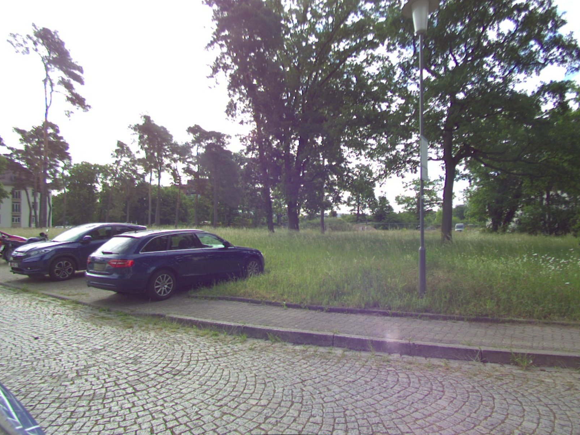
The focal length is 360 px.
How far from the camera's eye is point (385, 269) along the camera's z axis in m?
7.90

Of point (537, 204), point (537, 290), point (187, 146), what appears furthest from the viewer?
point (187, 146)

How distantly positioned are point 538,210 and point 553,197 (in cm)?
394

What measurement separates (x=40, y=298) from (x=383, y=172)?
1928 centimetres

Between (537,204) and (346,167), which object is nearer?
(346,167)

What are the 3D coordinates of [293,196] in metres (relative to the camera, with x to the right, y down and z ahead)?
(0.35, -1.94, 34.67)

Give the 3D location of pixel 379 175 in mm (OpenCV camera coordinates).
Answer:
(5601, -2542, 22707)

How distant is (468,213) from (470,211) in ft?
1.41

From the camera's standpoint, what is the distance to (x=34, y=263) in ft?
32.0

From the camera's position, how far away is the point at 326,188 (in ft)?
119

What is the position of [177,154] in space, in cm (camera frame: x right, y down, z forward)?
(-2018, -1090, 6489)

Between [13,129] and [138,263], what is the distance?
87.9 meters

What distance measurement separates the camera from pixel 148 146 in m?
65.0

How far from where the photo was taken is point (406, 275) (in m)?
7.45

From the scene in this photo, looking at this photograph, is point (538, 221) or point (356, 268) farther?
point (538, 221)

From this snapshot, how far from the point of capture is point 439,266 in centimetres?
752

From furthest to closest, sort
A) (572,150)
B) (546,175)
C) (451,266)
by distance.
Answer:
1. (546,175)
2. (572,150)
3. (451,266)

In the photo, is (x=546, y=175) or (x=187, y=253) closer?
(x=187, y=253)

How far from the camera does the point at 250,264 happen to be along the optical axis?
9.66 m

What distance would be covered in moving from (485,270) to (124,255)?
7.03 m

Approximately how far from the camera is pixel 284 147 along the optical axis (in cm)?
3428

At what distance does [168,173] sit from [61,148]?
1754cm

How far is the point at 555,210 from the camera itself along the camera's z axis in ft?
119
